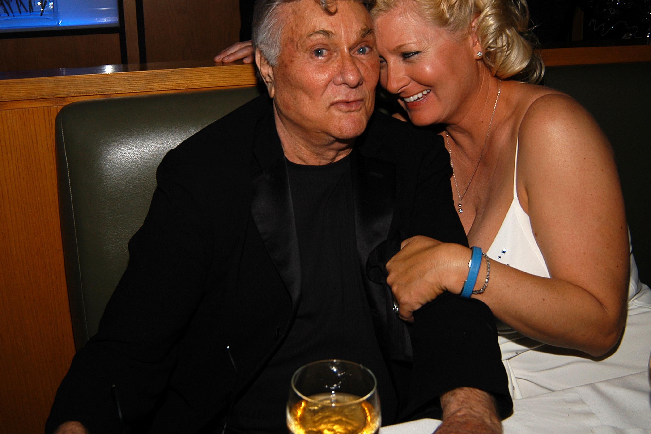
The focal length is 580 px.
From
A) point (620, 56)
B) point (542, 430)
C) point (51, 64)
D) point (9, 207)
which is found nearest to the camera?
point (542, 430)

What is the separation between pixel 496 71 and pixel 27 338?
1534mm

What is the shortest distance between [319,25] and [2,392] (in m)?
1.37

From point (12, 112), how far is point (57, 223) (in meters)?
0.33

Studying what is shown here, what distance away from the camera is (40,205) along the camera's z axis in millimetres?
1605

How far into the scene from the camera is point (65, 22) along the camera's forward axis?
13.0ft

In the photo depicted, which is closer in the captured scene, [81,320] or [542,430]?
[542,430]

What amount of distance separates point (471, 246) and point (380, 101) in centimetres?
55

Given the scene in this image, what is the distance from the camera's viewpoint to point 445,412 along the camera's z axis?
1028 mm

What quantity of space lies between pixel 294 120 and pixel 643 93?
4.24 ft

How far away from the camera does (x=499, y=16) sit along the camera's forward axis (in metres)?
1.50

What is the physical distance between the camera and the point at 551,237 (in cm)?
132

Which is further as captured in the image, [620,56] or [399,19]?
[620,56]

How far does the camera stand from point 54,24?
392 cm

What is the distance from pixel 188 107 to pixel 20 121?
476mm

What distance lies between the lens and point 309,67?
1.32 metres

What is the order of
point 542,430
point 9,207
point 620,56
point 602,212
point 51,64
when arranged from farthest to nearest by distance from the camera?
1. point 51,64
2. point 620,56
3. point 9,207
4. point 602,212
5. point 542,430

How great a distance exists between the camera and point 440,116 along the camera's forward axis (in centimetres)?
154

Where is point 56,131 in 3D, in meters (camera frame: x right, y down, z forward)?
(-0.68, -0.22, 1.44)

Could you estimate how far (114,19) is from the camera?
401 cm

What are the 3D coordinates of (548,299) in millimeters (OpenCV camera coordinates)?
(468, 172, 1232)

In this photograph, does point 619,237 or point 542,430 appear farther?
point 619,237

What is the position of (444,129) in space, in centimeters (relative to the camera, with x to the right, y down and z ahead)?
(37, -28, 180)
